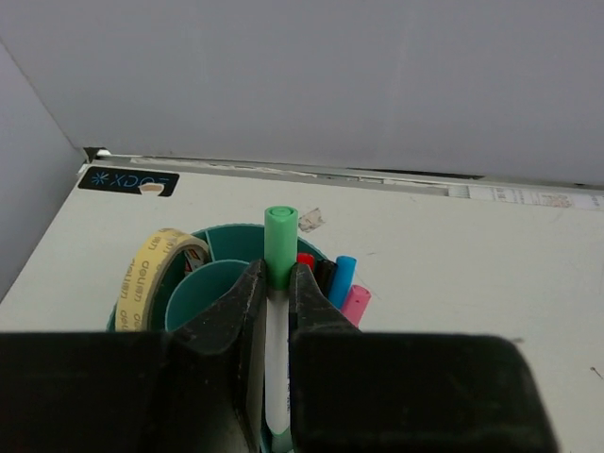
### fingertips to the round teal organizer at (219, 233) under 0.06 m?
No.

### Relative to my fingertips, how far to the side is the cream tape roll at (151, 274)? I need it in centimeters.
Left by 7.3 cm.

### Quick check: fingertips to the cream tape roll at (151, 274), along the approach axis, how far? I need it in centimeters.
~2.7 cm.

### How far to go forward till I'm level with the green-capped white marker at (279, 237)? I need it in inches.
~0.3 in.

